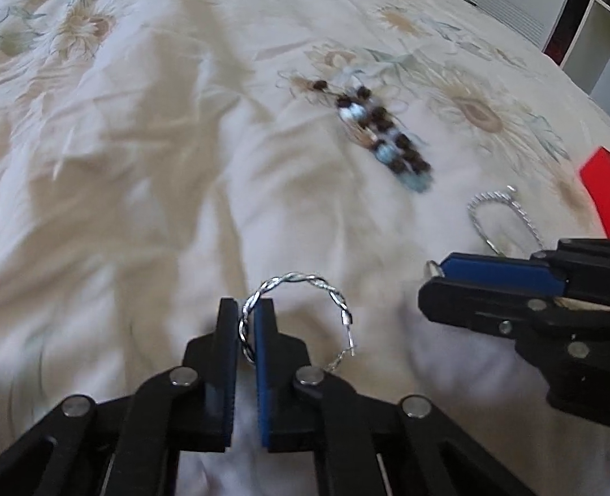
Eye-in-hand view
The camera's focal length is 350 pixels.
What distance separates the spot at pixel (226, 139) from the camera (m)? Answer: Maybe 0.172 m.
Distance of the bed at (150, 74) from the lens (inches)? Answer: It's roughly 6.3 in from the lens.
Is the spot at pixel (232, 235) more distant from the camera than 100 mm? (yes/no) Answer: yes
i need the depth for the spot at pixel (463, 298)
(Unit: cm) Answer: The depth is 12.0 cm.
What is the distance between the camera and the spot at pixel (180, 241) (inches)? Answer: That's 5.5 in.
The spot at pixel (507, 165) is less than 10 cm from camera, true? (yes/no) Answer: no
